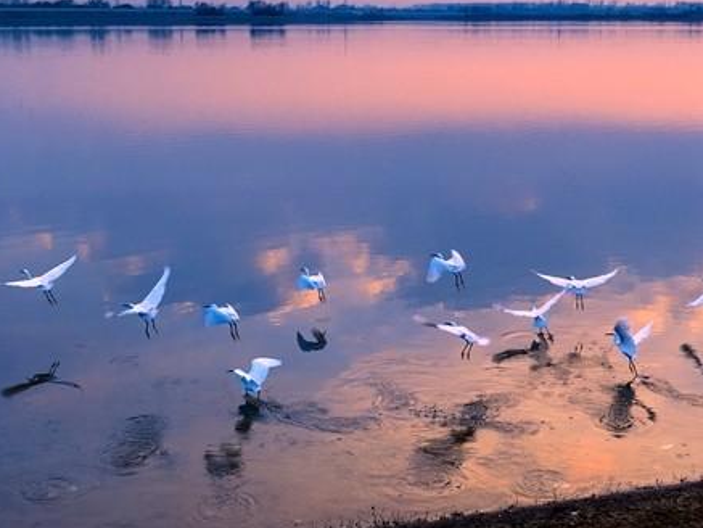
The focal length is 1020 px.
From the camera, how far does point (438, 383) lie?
37.2 feet

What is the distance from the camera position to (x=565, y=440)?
992cm

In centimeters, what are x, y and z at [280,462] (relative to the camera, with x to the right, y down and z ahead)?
(-66, 186, 975)

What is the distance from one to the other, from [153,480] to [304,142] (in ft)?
67.4

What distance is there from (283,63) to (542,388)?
54.9 meters

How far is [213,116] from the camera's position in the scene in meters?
35.6

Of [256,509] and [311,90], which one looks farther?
[311,90]

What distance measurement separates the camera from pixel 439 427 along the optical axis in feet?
33.7

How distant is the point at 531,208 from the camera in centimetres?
2006

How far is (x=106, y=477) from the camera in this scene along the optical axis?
959 cm

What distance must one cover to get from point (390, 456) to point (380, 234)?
8.71m

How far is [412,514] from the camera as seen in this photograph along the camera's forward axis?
28.3 feet

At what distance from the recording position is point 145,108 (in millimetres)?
38228

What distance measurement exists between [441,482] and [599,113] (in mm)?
28310

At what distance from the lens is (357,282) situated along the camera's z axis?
15152 millimetres

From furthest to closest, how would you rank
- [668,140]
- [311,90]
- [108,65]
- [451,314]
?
[108,65] > [311,90] > [668,140] > [451,314]

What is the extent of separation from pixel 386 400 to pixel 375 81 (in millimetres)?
40426

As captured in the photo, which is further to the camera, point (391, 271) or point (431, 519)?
point (391, 271)

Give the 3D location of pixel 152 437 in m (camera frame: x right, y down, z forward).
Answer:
(-1.97, 1.71, 10.36)

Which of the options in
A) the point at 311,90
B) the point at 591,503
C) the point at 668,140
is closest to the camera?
the point at 591,503

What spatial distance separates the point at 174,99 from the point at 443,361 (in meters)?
32.2

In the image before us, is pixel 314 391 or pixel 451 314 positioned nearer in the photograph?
pixel 314 391

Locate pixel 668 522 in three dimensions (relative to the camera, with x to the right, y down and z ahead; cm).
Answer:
(247, 201, 798)
